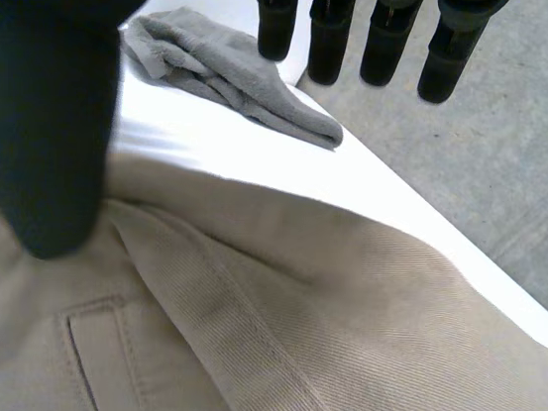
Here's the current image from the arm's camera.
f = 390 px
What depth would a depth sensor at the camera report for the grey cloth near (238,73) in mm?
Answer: 508 mm.
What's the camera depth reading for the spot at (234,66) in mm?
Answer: 507 mm.
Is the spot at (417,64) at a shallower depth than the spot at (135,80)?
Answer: No.
